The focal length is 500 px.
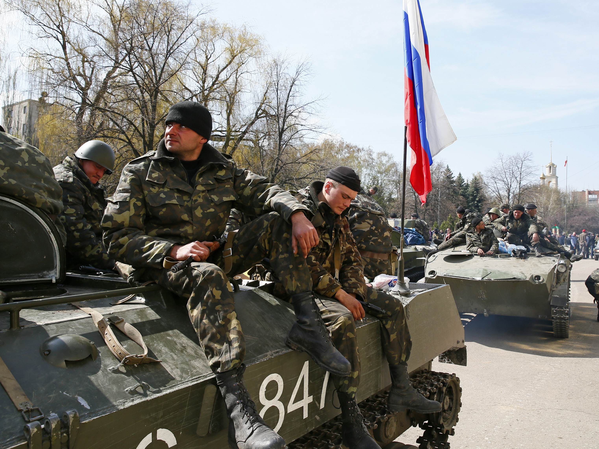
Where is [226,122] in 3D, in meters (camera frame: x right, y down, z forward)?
(-2.65, -3.70, 18.28)

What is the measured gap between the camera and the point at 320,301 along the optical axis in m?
3.11

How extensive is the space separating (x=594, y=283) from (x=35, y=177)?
32.2ft

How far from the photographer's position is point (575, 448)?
4.10 metres

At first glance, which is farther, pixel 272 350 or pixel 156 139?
pixel 156 139

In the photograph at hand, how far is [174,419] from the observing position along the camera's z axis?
6.42 feet

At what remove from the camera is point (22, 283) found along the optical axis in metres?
2.53

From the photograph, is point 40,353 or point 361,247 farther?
point 361,247

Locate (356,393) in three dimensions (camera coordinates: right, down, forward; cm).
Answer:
(36, 104, 311)

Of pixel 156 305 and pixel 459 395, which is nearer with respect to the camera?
pixel 156 305

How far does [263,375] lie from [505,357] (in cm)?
562

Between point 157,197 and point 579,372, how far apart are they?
231 inches

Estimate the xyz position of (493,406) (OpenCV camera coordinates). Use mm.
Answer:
(1947, 1835, 5062)

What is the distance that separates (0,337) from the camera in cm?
183

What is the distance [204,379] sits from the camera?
2.12 m

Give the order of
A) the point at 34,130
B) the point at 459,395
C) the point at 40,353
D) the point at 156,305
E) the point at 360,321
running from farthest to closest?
the point at 34,130, the point at 459,395, the point at 360,321, the point at 156,305, the point at 40,353

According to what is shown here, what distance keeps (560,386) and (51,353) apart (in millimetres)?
5633

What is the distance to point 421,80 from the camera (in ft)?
17.0

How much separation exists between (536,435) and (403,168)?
258 centimetres

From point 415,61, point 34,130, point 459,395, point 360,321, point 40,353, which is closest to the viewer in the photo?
point 40,353

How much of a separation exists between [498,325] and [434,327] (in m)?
5.97

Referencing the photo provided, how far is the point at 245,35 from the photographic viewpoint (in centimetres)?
1891

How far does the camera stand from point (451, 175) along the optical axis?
153 ft
